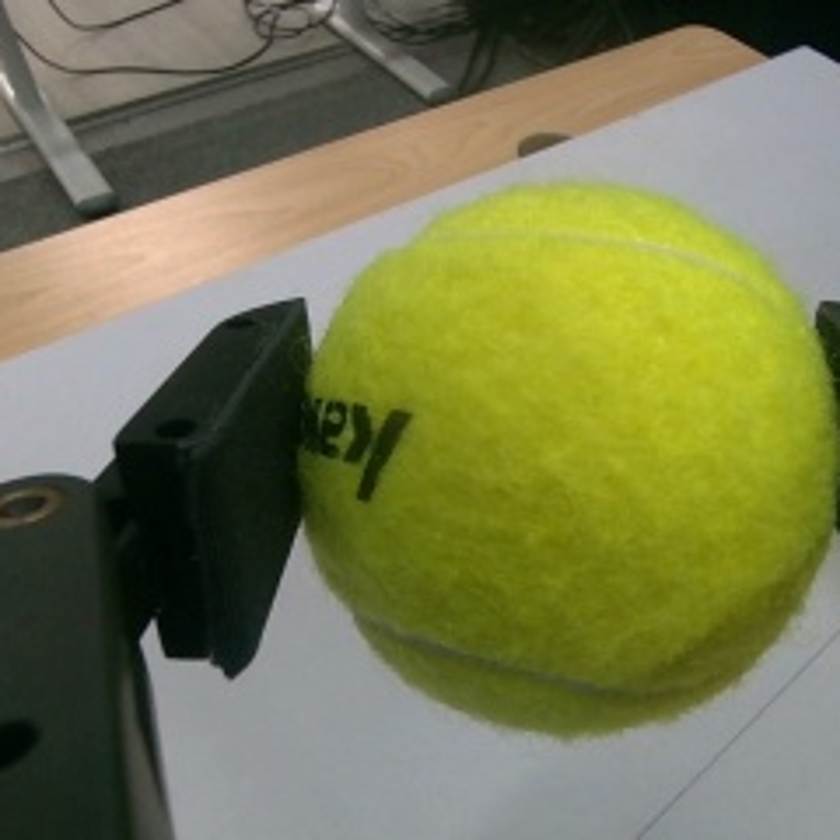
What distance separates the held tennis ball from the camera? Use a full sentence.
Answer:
Relative to the camera, the held tennis ball sits at a depth of 7.9 cm.
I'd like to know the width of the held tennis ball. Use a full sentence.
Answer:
The held tennis ball is approximately 6.6 cm in width.
